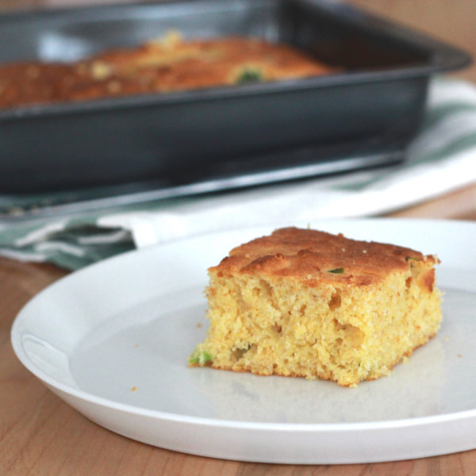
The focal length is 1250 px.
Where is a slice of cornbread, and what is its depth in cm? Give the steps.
Pixel: (318, 306)
Opposite edges: (209, 313), (437, 299)
Apparent size = √((437 - 209)² + (313 - 299)²) = 228 px
Actual size ≈ 8.3 cm
Distance = focal length · actual size / apparent size = 1250 · 8.3 / 228 = 45.5 cm
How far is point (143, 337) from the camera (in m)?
0.485
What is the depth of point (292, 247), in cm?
46.8
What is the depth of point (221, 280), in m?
0.461
